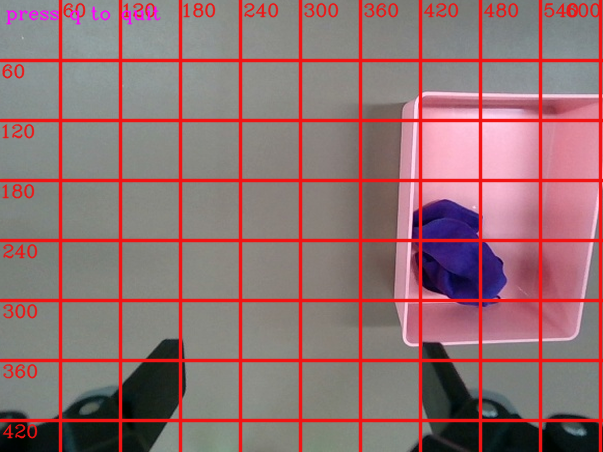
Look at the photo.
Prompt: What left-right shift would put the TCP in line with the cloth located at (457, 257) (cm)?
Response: right 18.4 cm

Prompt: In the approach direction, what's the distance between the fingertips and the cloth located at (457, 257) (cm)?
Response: 38.0 cm

